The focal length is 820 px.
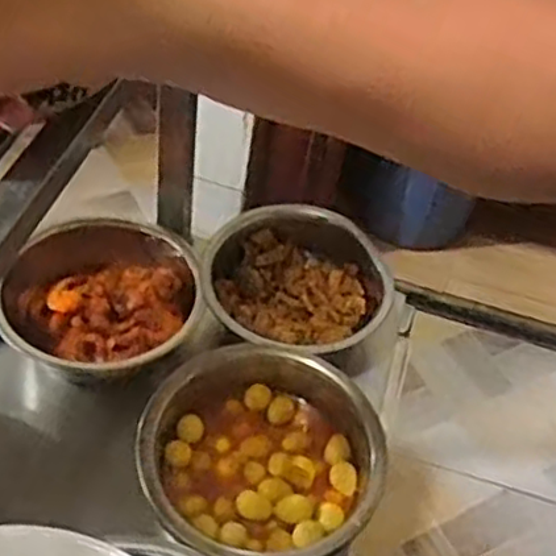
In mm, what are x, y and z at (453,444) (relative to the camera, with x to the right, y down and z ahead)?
(340, 321, 1563)

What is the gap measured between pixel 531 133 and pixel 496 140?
0.57 inches

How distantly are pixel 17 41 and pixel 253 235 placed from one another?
1.819 ft

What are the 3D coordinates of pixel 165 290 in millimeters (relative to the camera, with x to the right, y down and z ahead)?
(-108, 12, 789)

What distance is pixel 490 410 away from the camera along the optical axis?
1.64 metres

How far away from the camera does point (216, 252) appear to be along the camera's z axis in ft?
2.60

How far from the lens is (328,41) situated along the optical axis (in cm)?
30.5

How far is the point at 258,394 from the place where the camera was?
2.329 ft

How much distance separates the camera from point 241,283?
81.2cm

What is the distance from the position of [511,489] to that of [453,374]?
0.27 metres

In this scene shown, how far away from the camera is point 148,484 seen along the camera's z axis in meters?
0.61

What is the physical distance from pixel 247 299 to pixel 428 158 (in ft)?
1.56

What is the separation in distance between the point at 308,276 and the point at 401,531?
783mm

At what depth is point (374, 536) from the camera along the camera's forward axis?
1.42 meters

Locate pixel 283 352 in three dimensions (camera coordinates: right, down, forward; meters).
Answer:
(0.006, 0.064, 0.699)

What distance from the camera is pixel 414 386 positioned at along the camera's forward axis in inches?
64.30

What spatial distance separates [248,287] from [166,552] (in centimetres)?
30.2

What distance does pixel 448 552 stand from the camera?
4.688ft
